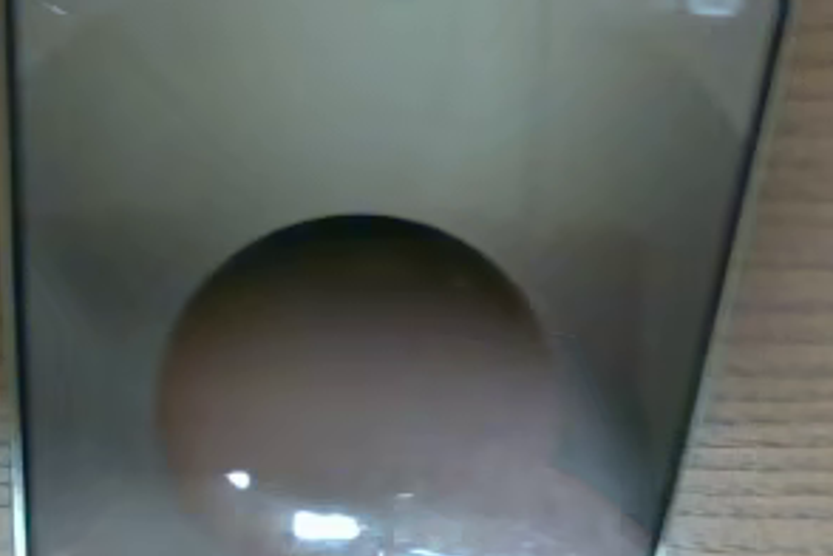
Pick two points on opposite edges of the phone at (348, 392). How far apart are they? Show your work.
True span ≈ 7.8 cm
Edges: (18, 392), (698, 392)
Apparent span = 698 - 18 = 680 px
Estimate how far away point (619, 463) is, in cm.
10.9
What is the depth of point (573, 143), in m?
0.096
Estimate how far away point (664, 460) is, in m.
0.110
